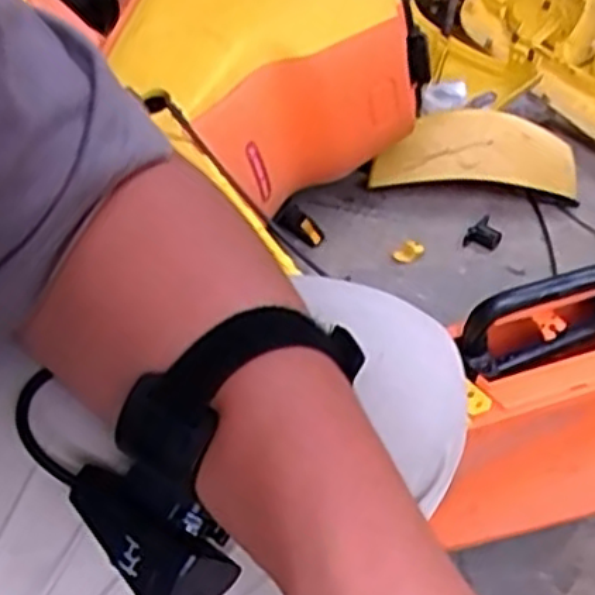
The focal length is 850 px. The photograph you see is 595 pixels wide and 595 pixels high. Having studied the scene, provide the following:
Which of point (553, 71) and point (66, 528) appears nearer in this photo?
point (66, 528)

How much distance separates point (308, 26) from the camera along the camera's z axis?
0.93m

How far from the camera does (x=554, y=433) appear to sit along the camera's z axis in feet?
2.42

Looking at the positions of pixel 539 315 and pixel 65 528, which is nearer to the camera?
pixel 65 528

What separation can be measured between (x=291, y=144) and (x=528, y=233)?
36.8 centimetres

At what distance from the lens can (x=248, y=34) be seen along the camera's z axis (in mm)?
968

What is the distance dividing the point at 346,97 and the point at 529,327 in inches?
17.65

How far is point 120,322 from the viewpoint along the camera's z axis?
312mm

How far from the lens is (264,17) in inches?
38.00

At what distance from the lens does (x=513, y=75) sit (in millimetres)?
1323

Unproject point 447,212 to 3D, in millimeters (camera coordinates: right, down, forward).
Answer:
(213, -119, 1202)

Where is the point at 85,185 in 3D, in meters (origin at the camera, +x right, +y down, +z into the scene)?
(-0.076, -0.040, 0.330)

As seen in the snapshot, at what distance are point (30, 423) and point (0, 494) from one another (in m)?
0.03

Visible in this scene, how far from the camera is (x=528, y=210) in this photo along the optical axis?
1233 mm

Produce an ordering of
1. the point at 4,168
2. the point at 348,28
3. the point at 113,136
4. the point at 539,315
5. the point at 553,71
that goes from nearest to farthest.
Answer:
the point at 4,168
the point at 113,136
the point at 539,315
the point at 348,28
the point at 553,71

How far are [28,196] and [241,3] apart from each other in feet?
2.43

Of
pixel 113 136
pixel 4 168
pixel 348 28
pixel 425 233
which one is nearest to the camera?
pixel 4 168

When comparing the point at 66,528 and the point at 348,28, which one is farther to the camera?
the point at 348,28

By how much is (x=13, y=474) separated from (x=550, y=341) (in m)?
0.43

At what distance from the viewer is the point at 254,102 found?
107.1 centimetres

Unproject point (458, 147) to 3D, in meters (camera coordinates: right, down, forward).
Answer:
(0.225, -0.206, 1.186)

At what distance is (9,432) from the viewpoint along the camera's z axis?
0.38 metres
